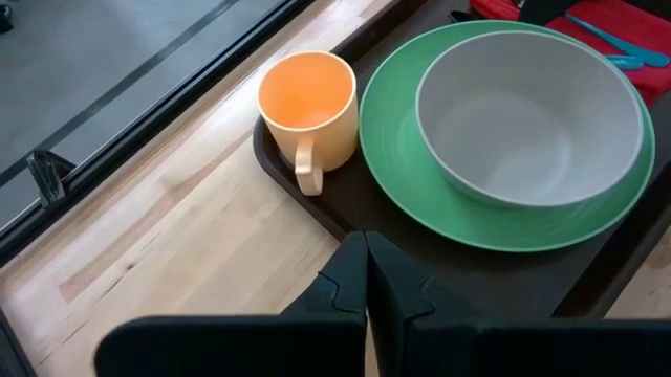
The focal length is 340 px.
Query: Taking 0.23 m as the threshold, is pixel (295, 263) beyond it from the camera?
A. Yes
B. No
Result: A
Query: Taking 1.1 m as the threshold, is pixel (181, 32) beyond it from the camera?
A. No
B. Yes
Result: B
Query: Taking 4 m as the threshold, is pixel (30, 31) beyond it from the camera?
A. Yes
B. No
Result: B
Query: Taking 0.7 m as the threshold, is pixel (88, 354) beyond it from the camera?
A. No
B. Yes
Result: A
